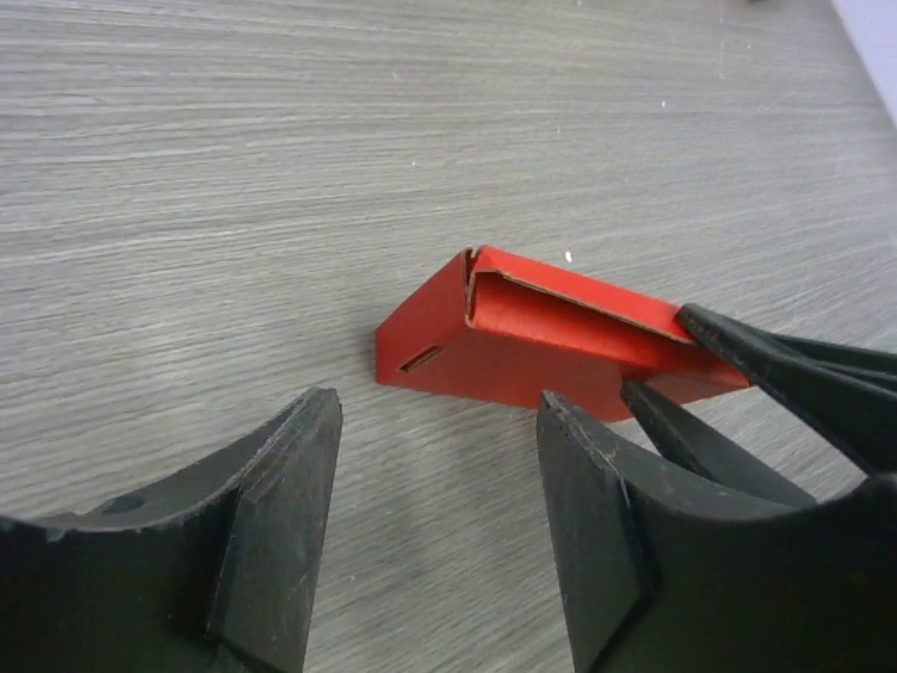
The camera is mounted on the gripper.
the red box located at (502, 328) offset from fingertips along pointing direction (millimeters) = 29
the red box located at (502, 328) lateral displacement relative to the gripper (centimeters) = right 2.0
